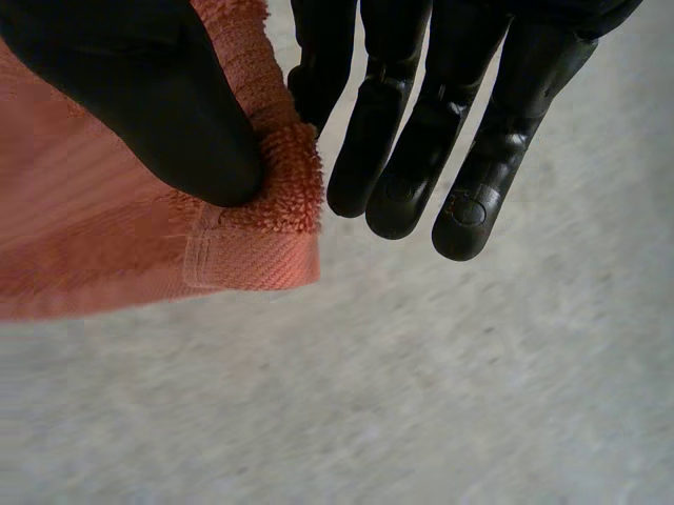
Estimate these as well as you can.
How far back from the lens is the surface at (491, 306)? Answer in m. 0.688 m
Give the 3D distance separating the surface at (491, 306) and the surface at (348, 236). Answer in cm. 28.4 cm
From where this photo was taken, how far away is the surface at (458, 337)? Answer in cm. 66.3 cm
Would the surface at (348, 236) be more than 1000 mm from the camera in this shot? Nope
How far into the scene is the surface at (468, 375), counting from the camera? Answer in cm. 66.8 cm
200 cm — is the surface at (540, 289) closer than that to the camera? Yep
